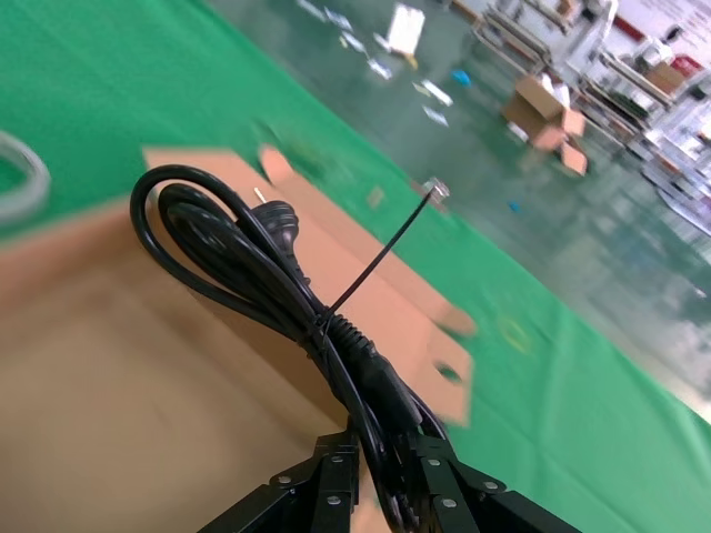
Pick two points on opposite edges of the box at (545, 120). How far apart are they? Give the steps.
Physical span ≈ 59.7 cm
Edges: (513, 96), (566, 136)
Span in pixels = √((566 - 513)² + (136 - 96)²) = 66 px
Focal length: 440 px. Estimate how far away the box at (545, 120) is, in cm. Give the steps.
Distance from the camera = focal length × physical span / span in pixels = 440 × 59.7 / 66 = 398.0 cm
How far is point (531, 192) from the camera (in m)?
3.46
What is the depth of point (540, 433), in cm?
42.8
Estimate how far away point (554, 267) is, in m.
2.82
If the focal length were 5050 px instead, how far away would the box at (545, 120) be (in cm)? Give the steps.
Distance from the camera = focal length × physical span / span in pixels = 5050 × 59.7 / 66 = 4568.0 cm
